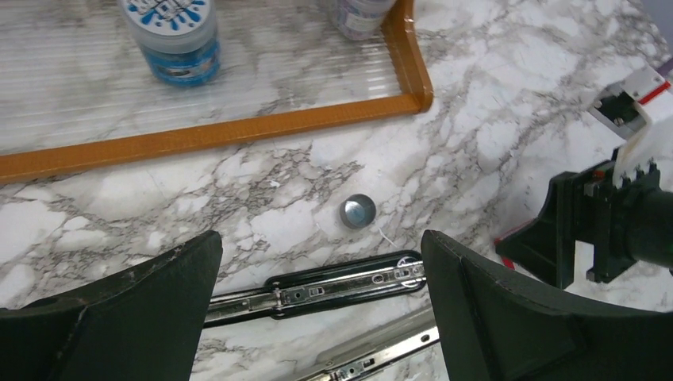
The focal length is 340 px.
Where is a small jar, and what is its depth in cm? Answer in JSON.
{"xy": [171, 25], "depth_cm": 24.2}
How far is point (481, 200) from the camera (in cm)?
38.0
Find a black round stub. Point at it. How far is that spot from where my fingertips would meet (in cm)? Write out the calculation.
Where the fingertips would meet: pixel (322, 238), depth ≈ 14.9 cm
Black round stub: pixel (358, 208), depth ≈ 33.5 cm
Forward = object depth − fingertip depth = 33.5 − 14.9 = 18.6 cm
Right of the fingertips ≈ 2.5 cm
Down from the fingertips ≈ -0.5 cm
Distance = √(forward² + right² + down²) = √(18.6² + 2.5² + (-0.5)²) = 18.8 cm
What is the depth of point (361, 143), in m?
0.357
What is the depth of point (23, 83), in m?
0.287
